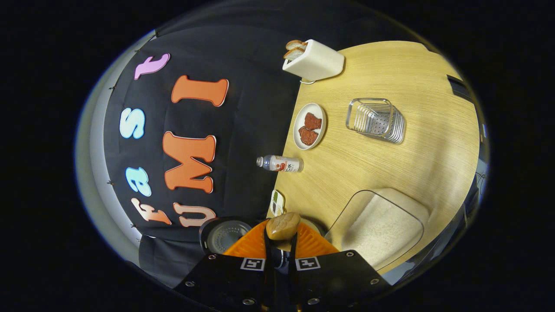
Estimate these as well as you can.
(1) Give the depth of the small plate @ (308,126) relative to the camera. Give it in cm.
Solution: 52.5 cm
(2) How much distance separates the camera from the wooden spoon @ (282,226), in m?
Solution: 0.106 m
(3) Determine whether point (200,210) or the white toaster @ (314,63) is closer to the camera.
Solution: The white toaster @ (314,63)
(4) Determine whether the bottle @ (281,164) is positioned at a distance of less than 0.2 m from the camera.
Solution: No
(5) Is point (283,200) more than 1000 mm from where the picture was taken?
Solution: No
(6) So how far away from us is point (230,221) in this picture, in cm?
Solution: 41.3 cm
